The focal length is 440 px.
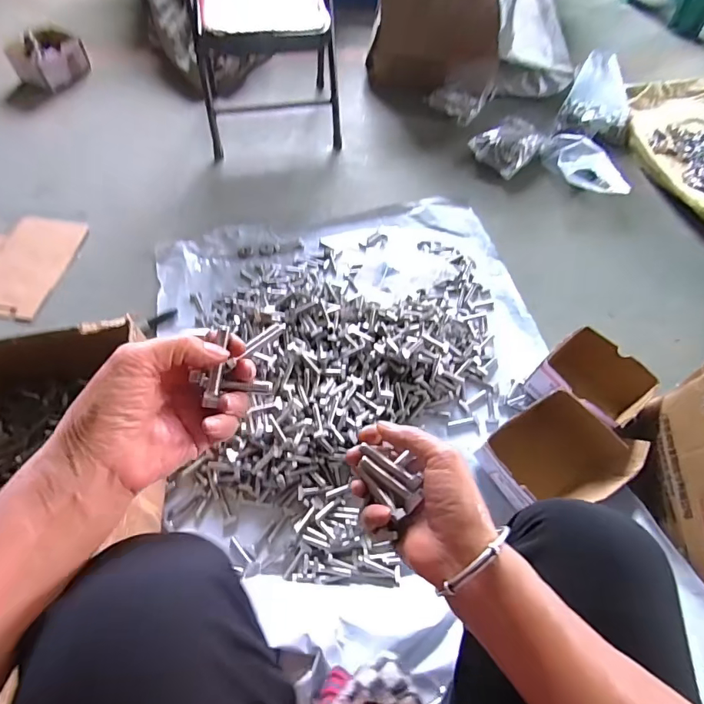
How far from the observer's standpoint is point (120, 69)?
1.389 m

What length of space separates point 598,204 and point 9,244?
1307mm

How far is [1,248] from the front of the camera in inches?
37.07

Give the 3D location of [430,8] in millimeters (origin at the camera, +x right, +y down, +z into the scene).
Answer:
(201, -885, 1144)

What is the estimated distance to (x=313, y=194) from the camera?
1060 mm

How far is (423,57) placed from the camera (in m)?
1.231

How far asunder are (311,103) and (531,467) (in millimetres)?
1154

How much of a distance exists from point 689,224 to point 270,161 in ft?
3.327

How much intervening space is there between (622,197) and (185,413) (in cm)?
111.9

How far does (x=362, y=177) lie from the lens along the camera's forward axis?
108.7 cm

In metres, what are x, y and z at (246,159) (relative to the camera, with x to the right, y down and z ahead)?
(-0.272, -0.495, 1.143)

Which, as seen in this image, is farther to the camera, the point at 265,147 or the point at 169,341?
the point at 265,147

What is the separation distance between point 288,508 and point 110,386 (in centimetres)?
48.3

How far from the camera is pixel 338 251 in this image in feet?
3.155

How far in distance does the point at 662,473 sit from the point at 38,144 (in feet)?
5.123

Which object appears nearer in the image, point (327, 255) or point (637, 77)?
point (327, 255)

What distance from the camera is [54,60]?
50.37 inches

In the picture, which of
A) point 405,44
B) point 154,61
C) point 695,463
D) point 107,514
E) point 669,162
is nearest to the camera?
point 107,514

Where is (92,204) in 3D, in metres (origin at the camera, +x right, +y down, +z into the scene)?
(-0.613, -0.348, 1.051)

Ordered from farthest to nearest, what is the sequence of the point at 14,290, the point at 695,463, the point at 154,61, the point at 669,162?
the point at 154,61
the point at 669,162
the point at 14,290
the point at 695,463

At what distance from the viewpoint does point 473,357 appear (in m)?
0.806

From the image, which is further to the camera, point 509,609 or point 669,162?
point 669,162

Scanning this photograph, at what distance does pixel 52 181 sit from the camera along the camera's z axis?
3.584ft
